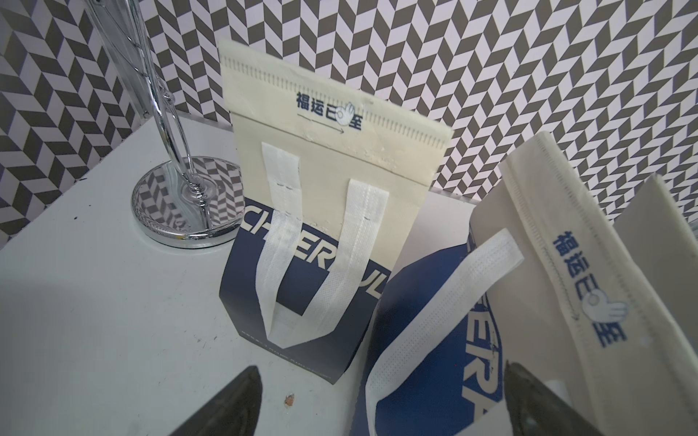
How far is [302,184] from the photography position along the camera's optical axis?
151mm

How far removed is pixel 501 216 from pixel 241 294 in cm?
20.5

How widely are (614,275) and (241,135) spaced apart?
19.4cm

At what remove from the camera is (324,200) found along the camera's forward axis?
155 mm

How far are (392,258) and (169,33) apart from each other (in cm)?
47.7

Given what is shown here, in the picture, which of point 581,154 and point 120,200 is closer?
point 120,200

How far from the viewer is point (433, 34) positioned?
341 millimetres

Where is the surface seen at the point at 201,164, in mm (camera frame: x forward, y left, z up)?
(368, 255, 99)

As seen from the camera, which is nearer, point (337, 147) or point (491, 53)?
point (337, 147)

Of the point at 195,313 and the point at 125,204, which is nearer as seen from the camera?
the point at 195,313

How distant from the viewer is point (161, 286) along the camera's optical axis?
11.32 inches

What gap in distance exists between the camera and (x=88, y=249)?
0.289m

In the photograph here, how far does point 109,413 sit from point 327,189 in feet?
0.936

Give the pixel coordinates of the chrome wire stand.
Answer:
(162, 204)

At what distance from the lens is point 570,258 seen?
11.9 centimetres

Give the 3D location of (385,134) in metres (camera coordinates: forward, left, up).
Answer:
(0.121, -0.008, 0.046)

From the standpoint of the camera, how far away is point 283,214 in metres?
0.171

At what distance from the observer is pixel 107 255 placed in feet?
0.953
